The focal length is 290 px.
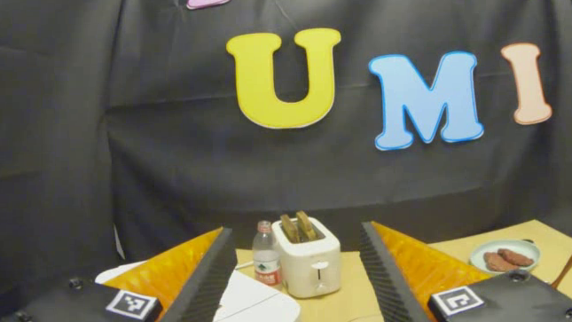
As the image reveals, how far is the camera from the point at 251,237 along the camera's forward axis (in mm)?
691

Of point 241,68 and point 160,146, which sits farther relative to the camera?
point 160,146

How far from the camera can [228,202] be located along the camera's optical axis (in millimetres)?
686

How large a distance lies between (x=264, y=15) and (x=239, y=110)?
0.910 ft

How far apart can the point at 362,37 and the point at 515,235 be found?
2.288ft

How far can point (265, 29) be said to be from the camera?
61.4cm

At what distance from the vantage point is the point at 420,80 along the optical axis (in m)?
0.563

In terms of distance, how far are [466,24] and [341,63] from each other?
352 mm

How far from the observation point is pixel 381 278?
0.108 metres

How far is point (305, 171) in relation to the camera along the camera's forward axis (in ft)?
2.117

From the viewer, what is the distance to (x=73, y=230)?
0.555 meters

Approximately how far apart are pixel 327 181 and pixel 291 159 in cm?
10.1

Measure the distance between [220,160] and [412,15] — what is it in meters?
0.618

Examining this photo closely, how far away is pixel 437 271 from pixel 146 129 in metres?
0.761

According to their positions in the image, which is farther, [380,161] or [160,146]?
[160,146]

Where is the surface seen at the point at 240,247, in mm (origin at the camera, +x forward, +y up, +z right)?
(702, -260, -116)

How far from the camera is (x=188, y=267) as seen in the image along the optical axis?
0.114 metres

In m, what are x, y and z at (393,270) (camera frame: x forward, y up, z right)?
(0.102, -0.052, 0.042)

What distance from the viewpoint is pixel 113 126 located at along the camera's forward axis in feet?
2.370

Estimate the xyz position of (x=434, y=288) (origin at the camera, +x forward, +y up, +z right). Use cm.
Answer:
(8.4, -5.6, 5.2)
